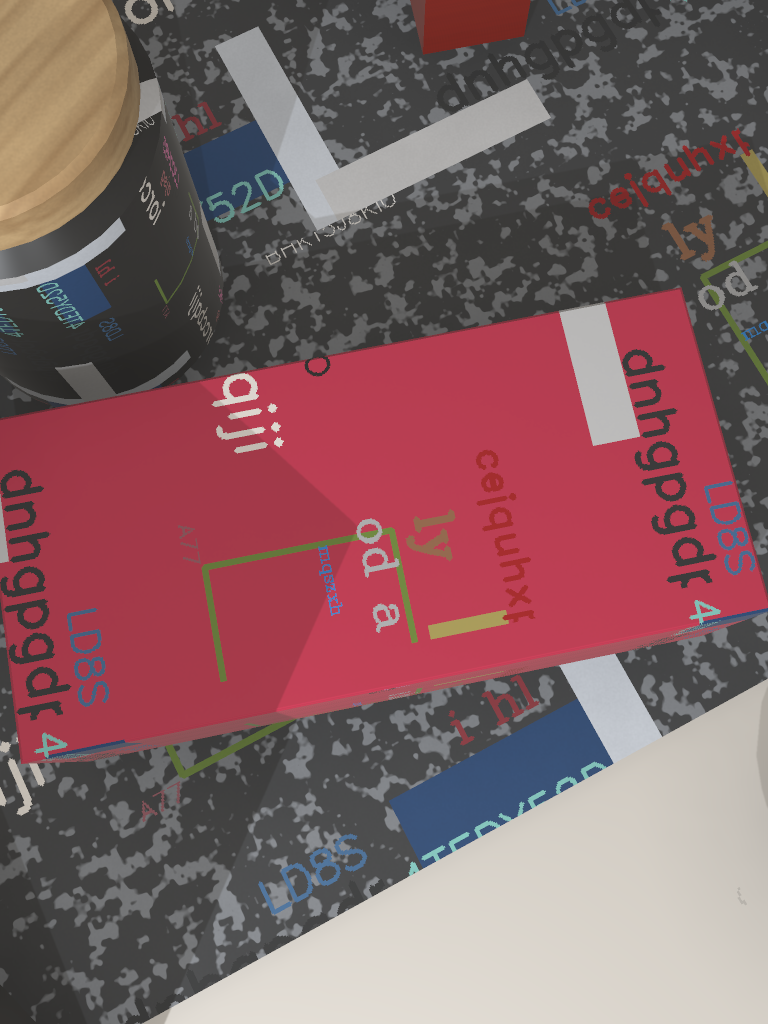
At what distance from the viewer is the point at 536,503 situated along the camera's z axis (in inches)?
10.45

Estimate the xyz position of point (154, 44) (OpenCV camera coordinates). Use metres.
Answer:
(-0.078, -0.158, 0.364)

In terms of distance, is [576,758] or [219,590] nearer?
[219,590]

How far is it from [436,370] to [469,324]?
74 millimetres

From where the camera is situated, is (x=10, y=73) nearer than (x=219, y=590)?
Yes

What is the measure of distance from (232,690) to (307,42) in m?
0.228

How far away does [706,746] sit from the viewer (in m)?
0.315

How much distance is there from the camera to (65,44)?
228 mm

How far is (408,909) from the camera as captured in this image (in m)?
0.306

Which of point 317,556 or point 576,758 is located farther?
point 576,758

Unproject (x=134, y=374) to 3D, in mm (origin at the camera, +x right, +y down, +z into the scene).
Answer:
(-72, -40, 311)

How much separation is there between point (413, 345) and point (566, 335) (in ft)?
0.129

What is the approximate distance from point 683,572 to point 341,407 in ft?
0.307

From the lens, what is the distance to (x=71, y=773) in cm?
31.2

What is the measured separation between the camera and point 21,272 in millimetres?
238

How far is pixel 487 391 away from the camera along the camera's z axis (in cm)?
27.2

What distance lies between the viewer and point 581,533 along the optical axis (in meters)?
0.264

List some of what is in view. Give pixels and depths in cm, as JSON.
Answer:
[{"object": "box", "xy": [365, 528], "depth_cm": 26.4}]
